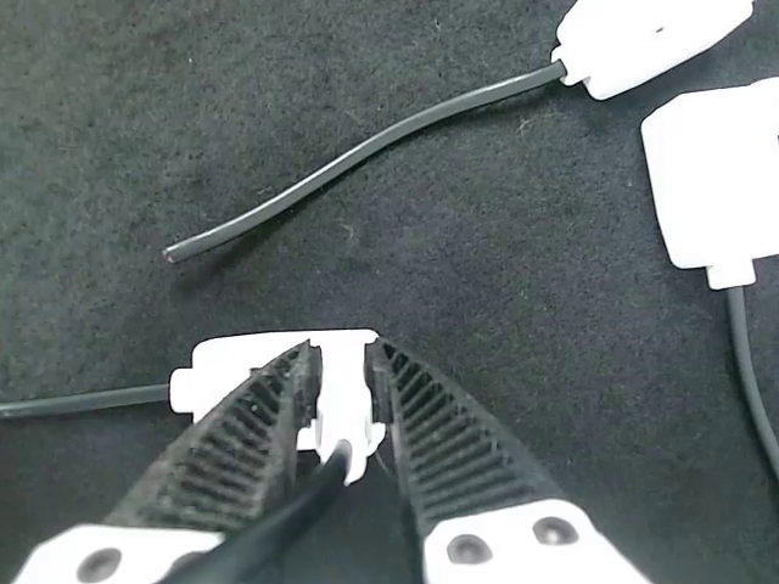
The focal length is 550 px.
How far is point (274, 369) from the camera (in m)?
0.118
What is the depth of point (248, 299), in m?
0.158
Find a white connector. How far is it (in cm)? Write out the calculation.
Position in the image: (712, 140)
Endpoints: (707, 91), (742, 285)
Size in pixels = √((742 - 707)² + (285 - 91)²) = 197 px
Physical size ≈ 5.5 cm
Depth = focal length · physical size / size in pixels = 550 · 5.5 / 197 = 15.4 cm
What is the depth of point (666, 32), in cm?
15.1
